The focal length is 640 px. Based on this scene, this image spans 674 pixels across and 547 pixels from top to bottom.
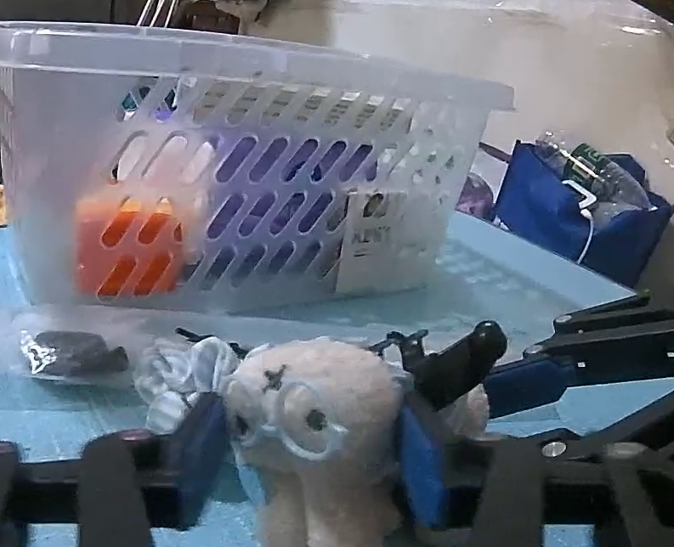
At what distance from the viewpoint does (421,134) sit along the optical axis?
0.325m

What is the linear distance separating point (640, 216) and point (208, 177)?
705mm

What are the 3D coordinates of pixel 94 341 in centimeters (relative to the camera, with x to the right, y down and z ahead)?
(-9.3, 2.6, 23.2)

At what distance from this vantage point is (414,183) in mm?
342

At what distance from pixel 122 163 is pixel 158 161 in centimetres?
1.5

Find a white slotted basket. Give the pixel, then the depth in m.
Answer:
(241, 161), 0.274 m

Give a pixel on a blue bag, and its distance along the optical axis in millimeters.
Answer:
(572,204), 819 millimeters

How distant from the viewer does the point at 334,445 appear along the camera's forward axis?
14.4 cm

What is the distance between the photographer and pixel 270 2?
1.553m

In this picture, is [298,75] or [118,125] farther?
[298,75]

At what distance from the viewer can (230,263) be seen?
29.8 centimetres

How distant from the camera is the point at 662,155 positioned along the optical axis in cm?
83.7

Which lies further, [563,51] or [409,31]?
[409,31]

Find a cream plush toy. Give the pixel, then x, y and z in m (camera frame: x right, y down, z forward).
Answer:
(312,428), at (-0.006, 0.037, 0.147)

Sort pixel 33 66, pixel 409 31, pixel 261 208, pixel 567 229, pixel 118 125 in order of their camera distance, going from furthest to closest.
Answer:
pixel 409 31, pixel 567 229, pixel 261 208, pixel 118 125, pixel 33 66

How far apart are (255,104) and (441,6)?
100.3 centimetres

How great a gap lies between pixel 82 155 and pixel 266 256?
108mm

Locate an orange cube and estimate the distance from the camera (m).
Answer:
[129,245], 0.262 m

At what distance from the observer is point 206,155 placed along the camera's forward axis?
0.855ft

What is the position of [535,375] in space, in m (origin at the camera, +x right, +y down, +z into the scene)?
(0.074, 0.038, 0.226)

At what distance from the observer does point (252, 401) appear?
0.154 m
